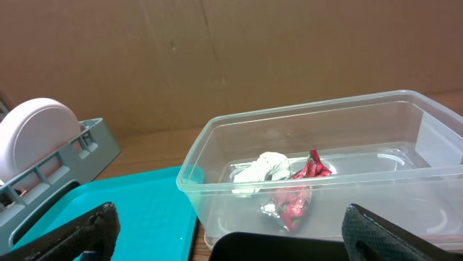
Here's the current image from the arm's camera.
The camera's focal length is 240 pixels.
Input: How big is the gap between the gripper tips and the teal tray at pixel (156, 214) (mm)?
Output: 332 mm
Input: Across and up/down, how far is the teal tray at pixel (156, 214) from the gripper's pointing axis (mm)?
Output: left by 122 mm and down by 216 mm
